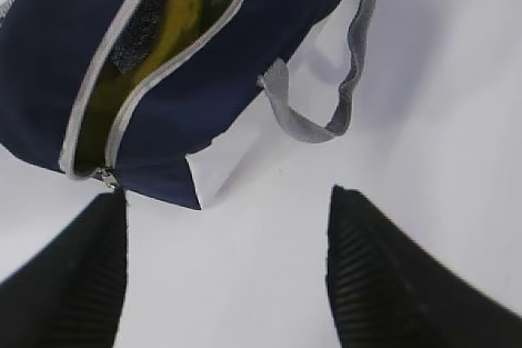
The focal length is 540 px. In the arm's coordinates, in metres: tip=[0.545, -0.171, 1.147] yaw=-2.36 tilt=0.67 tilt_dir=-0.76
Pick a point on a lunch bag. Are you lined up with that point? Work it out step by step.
Lunch bag: pixel (63, 46)
Spot straight below the gripper: (226, 244)
Offset right in the image ≈ -0.085 m
Offset up in the image ≈ 0.101 m
Image right, in the arm's axes = (cos(yaw), sin(yaw)) = (cos(-2.36), sin(-2.36)) = (-0.710, -0.704)
Image up, in the arm's axes = (-sin(yaw), cos(yaw)) = (0.704, -0.710)
Move = offset right × image right + offset up × image up = -0.085 × (-0.710, -0.704) + 0.101 × (0.704, -0.710) = (0.131, -0.012) m
Goal = tip + move = (0.545, -0.171) + (0.131, -0.012) = (0.676, -0.183) m
Distance to move = √(0.131² + (-0.012)²) = 0.132 m
Lined up (within 0.02 m)? 0.132 ≥ 0.02, so no
